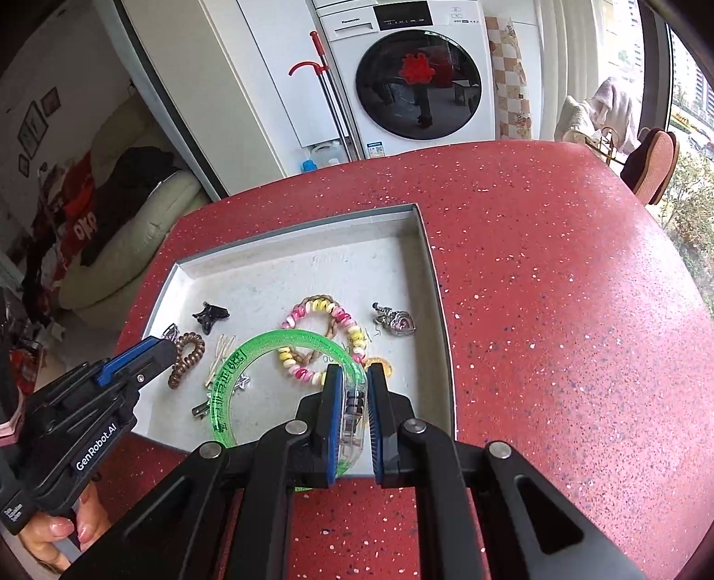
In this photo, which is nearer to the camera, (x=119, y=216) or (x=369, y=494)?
(x=369, y=494)

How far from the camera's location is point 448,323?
202 mm

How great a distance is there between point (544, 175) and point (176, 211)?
1.026 meters

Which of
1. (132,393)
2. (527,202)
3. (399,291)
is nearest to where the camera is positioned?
(132,393)

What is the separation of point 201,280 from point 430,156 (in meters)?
0.346

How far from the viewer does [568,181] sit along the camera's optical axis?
0.261m

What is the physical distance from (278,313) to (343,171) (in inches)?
9.49

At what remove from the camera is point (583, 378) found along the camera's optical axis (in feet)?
0.473

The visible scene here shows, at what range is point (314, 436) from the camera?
71 mm

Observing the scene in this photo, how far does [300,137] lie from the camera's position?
1.105 m

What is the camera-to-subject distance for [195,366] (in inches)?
9.19

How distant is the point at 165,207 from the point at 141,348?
85.8cm

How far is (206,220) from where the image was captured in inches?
16.58

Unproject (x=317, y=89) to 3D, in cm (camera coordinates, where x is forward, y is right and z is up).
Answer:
(91.6, -15.6, 81.3)

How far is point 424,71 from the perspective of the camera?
80.0 centimetres

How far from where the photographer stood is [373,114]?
0.974 metres

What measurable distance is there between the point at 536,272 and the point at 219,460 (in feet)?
0.817

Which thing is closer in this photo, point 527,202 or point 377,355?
point 377,355

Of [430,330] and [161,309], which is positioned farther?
[161,309]

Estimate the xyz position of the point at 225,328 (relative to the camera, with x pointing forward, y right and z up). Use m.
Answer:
(0.251, -0.128, -0.036)

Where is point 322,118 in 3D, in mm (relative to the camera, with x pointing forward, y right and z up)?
(1027, -144, 734)

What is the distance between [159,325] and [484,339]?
324 mm

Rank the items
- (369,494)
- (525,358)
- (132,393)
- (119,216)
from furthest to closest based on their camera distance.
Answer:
1. (119,216)
2. (525,358)
3. (369,494)
4. (132,393)
